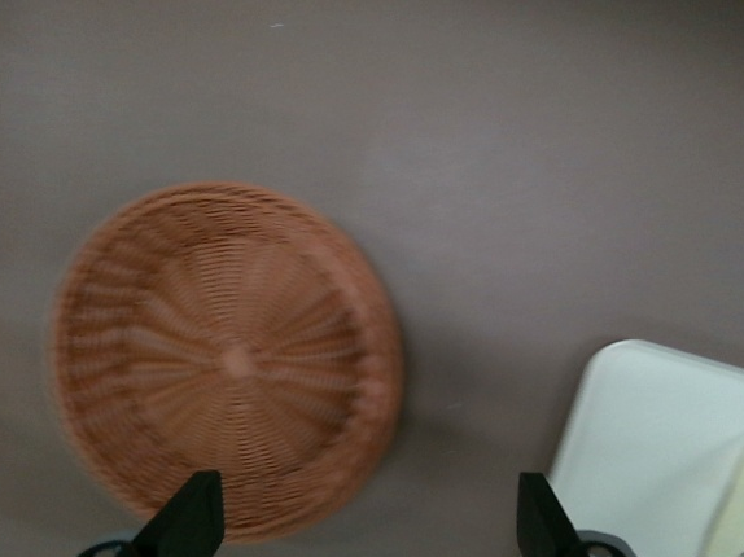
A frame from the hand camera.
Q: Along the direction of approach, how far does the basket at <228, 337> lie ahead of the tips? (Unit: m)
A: 0.281 m.
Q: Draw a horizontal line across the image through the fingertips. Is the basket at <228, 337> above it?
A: Yes.
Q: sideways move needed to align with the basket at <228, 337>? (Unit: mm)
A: 147 mm to the left.
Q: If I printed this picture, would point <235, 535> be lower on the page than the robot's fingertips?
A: Yes.
